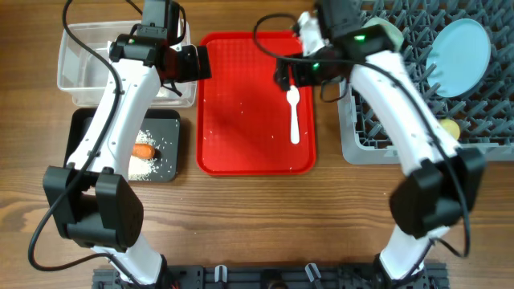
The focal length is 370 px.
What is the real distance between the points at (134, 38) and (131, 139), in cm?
15.9
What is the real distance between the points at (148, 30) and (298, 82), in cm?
28.3
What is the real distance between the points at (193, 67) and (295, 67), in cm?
19.7
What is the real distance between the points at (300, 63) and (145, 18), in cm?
28.9
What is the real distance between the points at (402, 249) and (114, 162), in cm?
45.9
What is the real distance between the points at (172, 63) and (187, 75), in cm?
13.3
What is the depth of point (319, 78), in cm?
69.1
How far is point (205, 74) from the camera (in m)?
0.74
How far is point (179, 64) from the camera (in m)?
0.67
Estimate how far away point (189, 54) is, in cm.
71.5
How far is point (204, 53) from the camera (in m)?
0.74
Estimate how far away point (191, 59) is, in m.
0.72
